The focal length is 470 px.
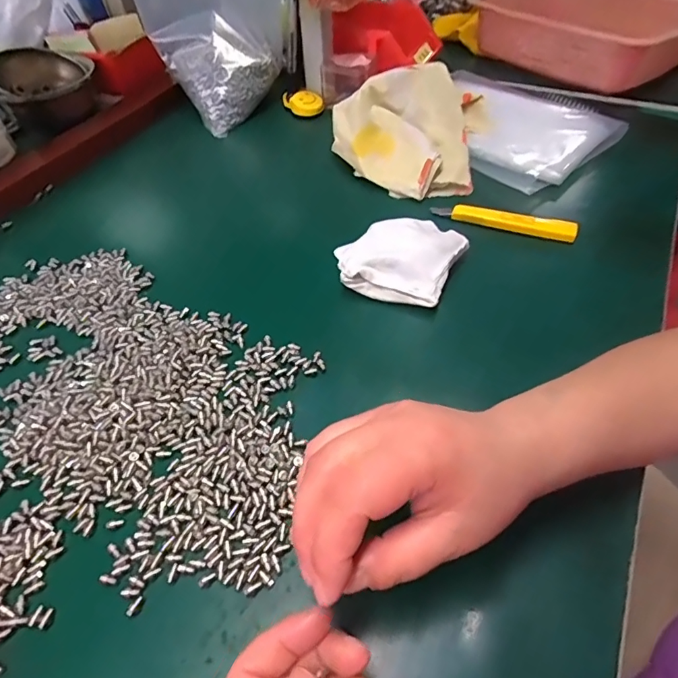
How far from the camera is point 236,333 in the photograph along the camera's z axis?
37.4 centimetres

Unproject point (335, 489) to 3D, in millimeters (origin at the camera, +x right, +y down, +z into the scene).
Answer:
(-1, 60, 185)

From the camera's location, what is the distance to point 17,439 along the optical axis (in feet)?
1.044

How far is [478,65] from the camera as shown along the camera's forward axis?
70.1 cm

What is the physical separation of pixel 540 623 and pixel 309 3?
0.621m

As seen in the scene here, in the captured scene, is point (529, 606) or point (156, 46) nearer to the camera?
point (529, 606)

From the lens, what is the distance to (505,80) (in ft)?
2.166

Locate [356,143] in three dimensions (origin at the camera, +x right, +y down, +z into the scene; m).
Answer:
(0.019, -0.211, 0.502)

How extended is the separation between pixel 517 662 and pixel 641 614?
31.9 centimetres

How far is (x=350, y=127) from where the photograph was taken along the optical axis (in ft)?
1.678

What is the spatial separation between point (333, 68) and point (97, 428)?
20.10 inches

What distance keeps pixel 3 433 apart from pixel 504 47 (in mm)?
780

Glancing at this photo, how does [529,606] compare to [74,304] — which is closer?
[529,606]

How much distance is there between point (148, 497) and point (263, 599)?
9.6cm

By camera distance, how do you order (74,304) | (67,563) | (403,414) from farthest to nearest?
(74,304) → (67,563) → (403,414)

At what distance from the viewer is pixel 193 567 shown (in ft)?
0.867

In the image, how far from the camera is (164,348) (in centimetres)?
36.5

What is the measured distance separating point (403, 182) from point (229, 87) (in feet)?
0.877

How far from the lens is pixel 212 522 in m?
0.279

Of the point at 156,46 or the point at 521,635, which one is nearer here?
the point at 521,635

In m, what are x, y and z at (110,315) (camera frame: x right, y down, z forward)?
(-0.190, -0.019, 0.389)

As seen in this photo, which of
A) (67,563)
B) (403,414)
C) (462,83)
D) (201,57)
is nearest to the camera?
(403,414)

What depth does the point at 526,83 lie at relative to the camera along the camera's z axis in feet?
2.157
